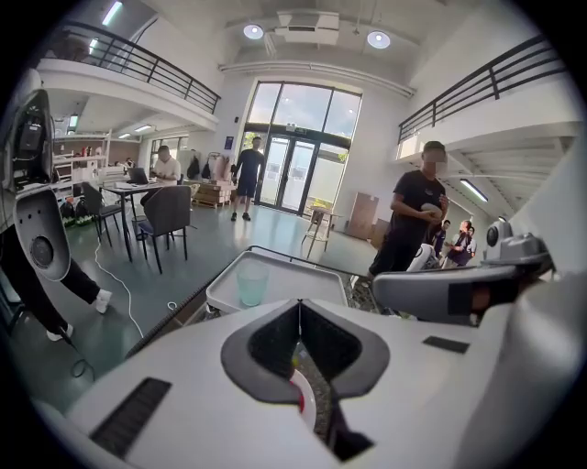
The estimated depth of the spot at pixel 389,182 from the camera is 3.48 m.
The 3D distance between the spot at pixel 357,164 and the spot at pixel 219,122 comes to 4.61 m.
Going straight from the spot at pixel 202,264 to the spot at pixel 248,151 covers 2.28 m.
